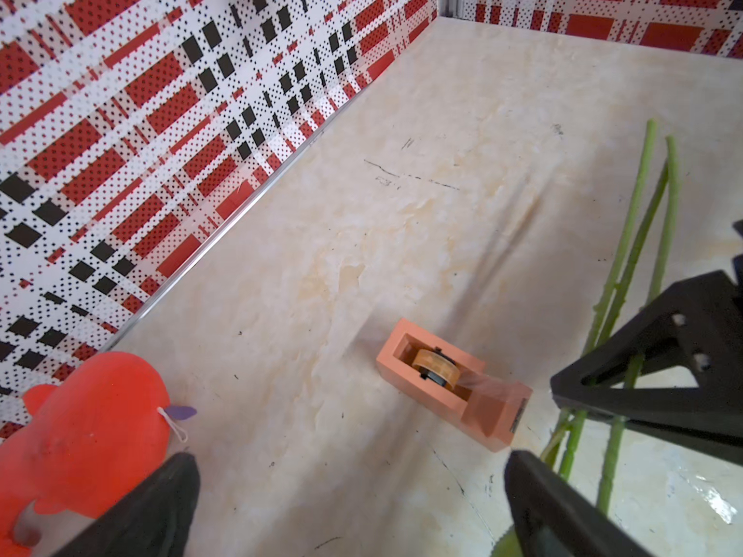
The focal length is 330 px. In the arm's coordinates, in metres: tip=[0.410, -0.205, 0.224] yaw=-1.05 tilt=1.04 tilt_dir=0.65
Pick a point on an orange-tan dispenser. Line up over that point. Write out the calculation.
Orange-tan dispenser: pixel (452, 384)
Going straight down, the gripper lands at: (405, 490)
Gap right in the picture: about 0.047 m
Gap up in the picture: about 0.064 m
Picture right, in the arm's axes = (cos(yaw), sin(yaw)) = (cos(-1.05), sin(-1.05)) = (0.498, -0.867)
Picture up, in the arm's axes = (-sin(yaw), cos(yaw)) = (0.867, 0.498)
Move = gap right * picture right + gap up * picture up = 0.047 * (0.498, -0.867) + 0.064 * (0.867, 0.498) = (0.079, -0.009) m
Target = tip + move = (0.410, -0.205) + (0.079, -0.009) = (0.489, -0.214) m
Distance to move = sqrt(0.079^2 + (-0.009)^2) = 0.080 m
Already lined up (within 0.02 m)? 0.080 >= 0.02, so no
